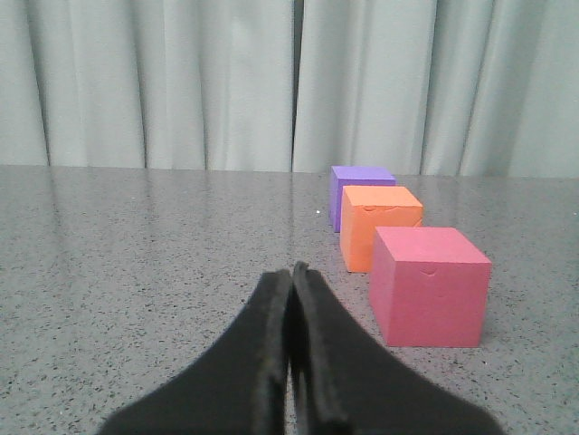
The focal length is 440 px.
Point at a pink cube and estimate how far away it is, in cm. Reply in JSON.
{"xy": [431, 275], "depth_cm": 27.3}
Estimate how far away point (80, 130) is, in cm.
70.2
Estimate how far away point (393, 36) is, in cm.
67.0
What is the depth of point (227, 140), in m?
0.723
